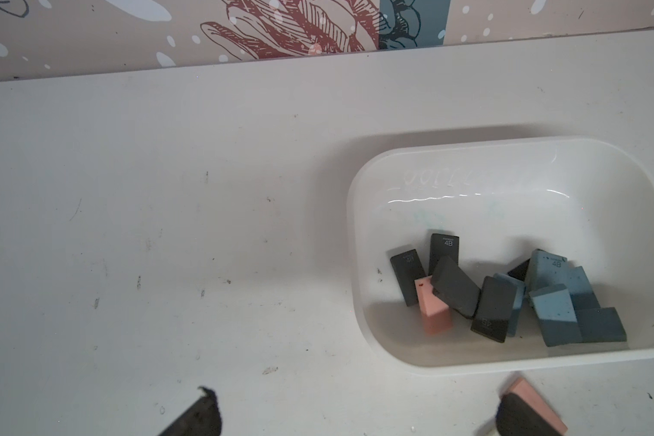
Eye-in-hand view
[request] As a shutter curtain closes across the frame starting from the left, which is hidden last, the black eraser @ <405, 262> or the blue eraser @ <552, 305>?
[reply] the blue eraser
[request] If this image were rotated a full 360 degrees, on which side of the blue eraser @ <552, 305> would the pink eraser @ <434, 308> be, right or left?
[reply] left
